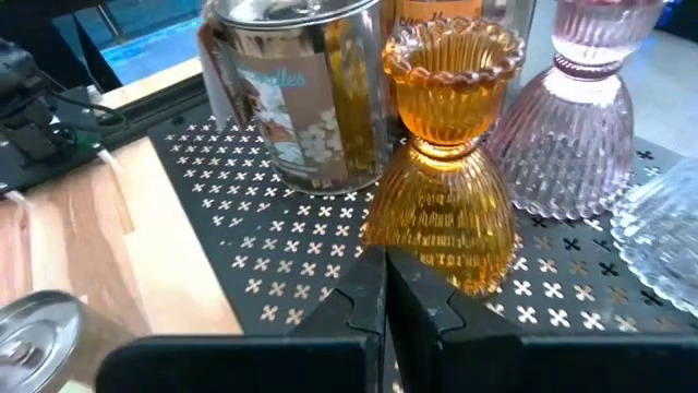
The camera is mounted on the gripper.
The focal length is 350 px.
[request] distance from camera to point (365, 145) (cm)? Leave out the unit.
[reply] 17.0
[request] The amber holder located at (469, 272) further away than point (264, 262)?
[reply] No
[request] Guess how far point (251, 316) is from the lens. (Unit: cm) Leave out the unit.
[reply] 14.6
[request] I'd like to know which is nearer the camera: point (460, 76) or point (454, 250).
[reply] point (460, 76)
[request] What's the z-distance of point (371, 312) from the camera (cm)? Leave out the unit.
[reply] 6.4
[request] What's the distance between the amber holder located at (469, 272) and point (365, 145) (cm)? Leave out the unit.
[reply] 7.7
[request] In three-dimensional space, how far apart are point (460, 76) and point (454, 250) (cm)? Leave out the unit.
[reply] 6.0
[request] what is distance of point (31, 287) to the camera
(Unit: cm) Leave out the unit.
[reply] 33.8
